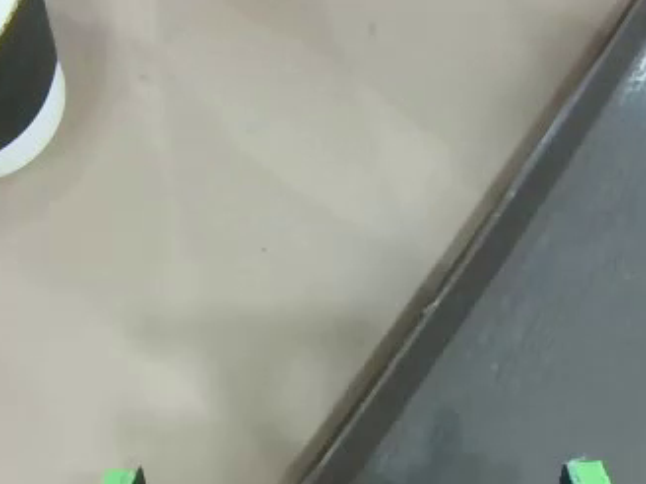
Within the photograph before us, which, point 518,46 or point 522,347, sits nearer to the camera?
point 522,347

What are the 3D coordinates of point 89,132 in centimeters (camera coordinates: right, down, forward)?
(-8.6, -4.1, 25.3)

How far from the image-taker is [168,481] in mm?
233

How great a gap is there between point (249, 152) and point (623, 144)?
0.150 m

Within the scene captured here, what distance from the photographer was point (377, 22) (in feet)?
0.898

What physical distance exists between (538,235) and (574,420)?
0.071 metres

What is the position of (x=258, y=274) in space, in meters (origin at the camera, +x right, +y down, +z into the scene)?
(-0.023, 0.011, 0.250)

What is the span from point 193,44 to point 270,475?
0.161 m

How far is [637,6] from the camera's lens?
0.260 m

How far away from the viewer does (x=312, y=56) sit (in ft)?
0.879

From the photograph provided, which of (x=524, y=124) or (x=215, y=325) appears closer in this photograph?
(x=215, y=325)

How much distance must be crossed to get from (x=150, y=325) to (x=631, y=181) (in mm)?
194

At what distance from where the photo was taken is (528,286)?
0.257 meters

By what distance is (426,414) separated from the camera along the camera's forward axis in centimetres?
24.4

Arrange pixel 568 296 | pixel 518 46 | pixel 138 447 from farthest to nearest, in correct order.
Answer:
1. pixel 518 46
2. pixel 568 296
3. pixel 138 447

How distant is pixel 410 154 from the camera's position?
0.265m

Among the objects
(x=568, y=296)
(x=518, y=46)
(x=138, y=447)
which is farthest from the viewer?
(x=518, y=46)

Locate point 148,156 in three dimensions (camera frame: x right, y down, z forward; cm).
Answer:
(-6.3, -3.1, 25.4)

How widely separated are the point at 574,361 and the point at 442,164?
0.090 metres

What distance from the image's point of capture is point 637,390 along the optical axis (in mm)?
255

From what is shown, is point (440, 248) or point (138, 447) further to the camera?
point (440, 248)

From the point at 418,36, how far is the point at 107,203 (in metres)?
0.136

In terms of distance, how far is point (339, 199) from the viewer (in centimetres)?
25.8
